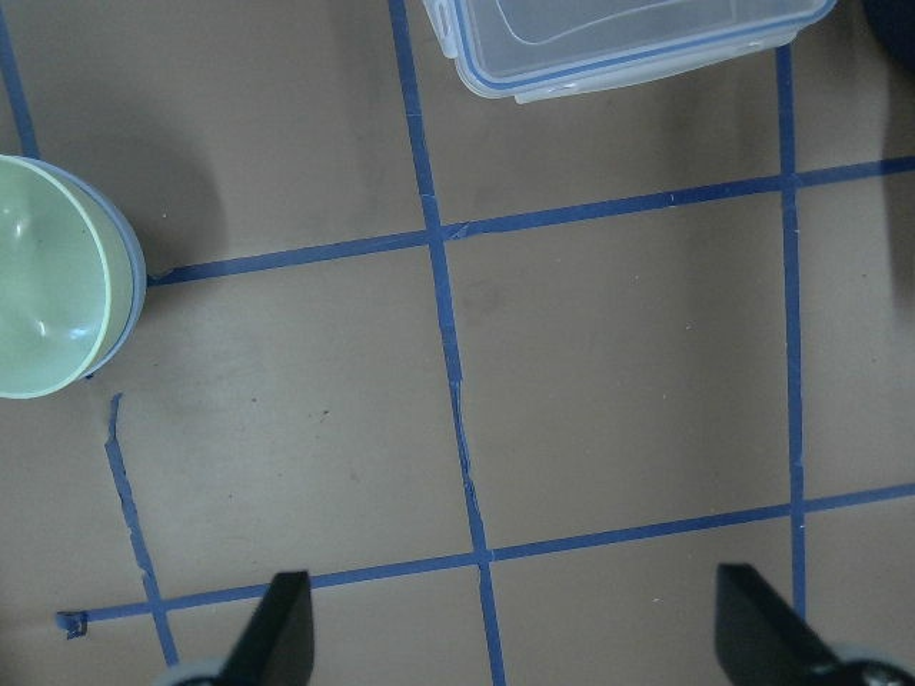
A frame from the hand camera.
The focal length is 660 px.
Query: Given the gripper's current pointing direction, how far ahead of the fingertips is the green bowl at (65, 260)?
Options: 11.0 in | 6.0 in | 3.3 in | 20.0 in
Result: 11.0 in
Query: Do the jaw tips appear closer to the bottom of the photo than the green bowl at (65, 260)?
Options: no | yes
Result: yes
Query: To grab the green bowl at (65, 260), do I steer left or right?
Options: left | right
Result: left
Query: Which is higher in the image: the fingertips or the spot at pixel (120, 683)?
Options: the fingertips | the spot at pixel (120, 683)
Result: the fingertips
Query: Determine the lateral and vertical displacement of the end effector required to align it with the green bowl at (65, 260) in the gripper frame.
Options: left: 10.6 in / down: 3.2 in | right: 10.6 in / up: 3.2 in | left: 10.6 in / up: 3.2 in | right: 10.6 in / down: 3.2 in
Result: left: 10.6 in / up: 3.2 in
